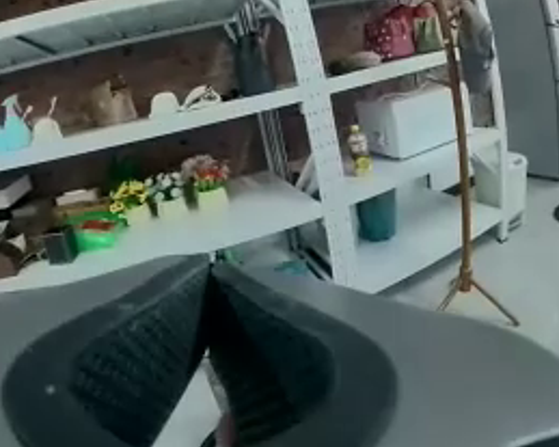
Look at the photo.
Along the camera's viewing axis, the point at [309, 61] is 1017 millimeters out.
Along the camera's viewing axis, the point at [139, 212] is 1271 millimeters out.
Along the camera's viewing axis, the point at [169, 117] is 929 millimeters out.
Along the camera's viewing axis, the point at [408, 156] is 1393 millimeters out.
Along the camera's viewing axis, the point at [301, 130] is 1777 millimeters out.
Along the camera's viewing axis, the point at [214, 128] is 1618 millimeters out.
